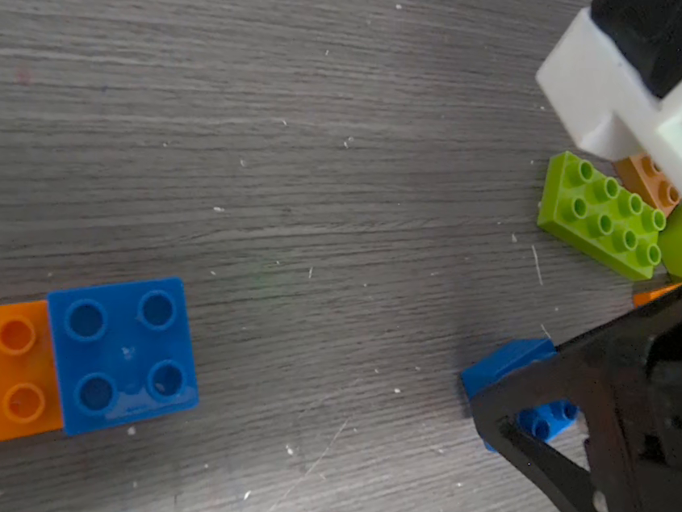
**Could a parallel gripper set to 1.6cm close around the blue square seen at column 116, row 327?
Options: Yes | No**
No

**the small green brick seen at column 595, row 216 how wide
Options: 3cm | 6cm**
3cm

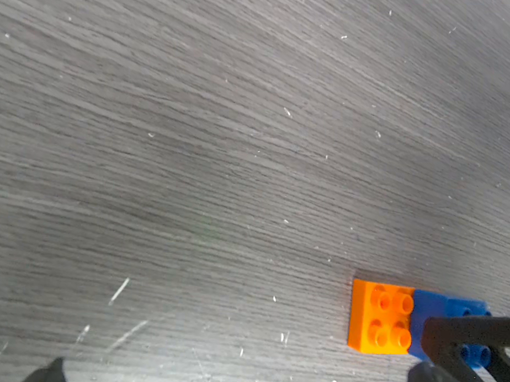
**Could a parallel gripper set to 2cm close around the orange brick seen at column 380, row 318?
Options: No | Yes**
No

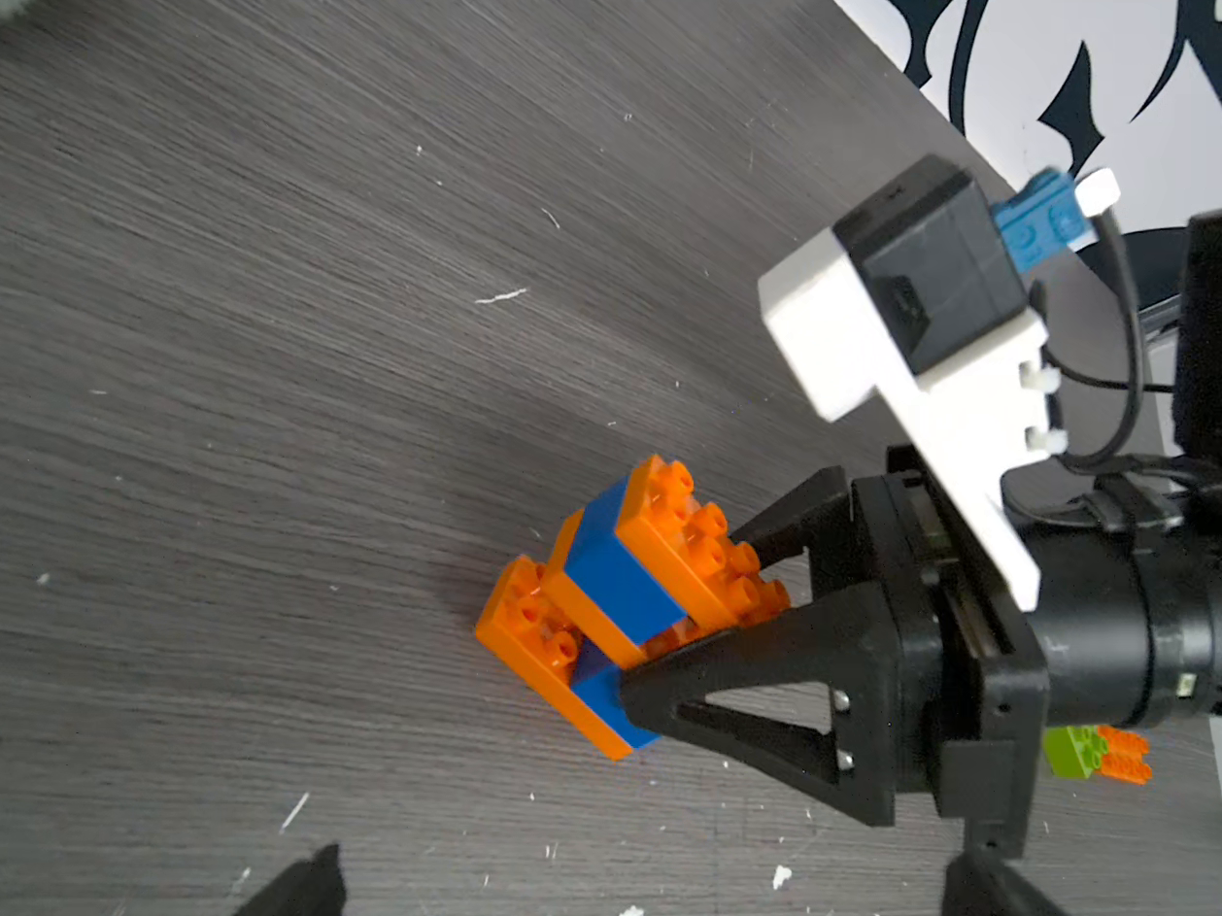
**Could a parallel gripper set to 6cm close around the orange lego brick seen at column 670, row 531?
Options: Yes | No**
Yes

